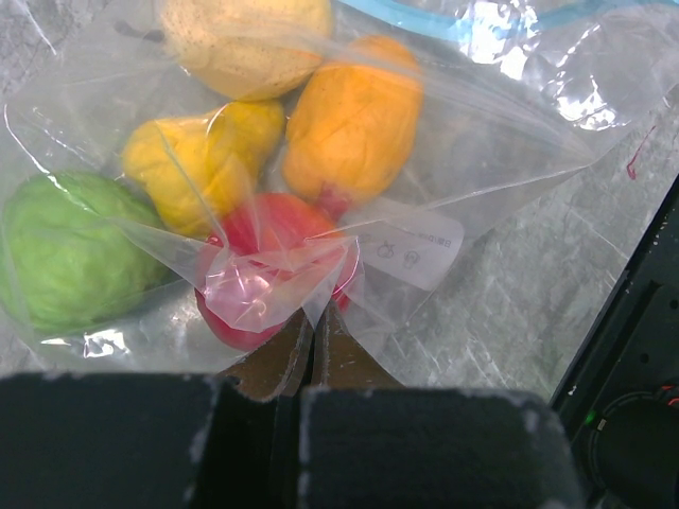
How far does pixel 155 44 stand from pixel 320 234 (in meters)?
0.16

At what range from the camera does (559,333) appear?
0.26m

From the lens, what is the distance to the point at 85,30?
9.31 inches

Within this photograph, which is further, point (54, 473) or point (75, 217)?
point (75, 217)

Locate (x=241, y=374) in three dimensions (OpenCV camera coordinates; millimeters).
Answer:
(-19, 23, 79)

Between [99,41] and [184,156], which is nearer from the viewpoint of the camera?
[184,156]

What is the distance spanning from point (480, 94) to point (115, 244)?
0.23 meters

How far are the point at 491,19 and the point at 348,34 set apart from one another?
95mm

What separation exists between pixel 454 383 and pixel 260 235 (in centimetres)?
15.2

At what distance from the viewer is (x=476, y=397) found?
33 millimetres

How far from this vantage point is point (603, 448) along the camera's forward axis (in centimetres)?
24.1

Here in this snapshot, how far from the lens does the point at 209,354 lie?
0.24 m

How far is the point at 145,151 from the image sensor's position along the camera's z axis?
0.633ft

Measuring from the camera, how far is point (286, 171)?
8.56 inches

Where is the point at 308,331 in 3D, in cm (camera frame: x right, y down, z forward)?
(-0.8, 1.9, 10.9)

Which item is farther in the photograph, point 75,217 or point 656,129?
point 656,129

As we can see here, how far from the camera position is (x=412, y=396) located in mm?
33
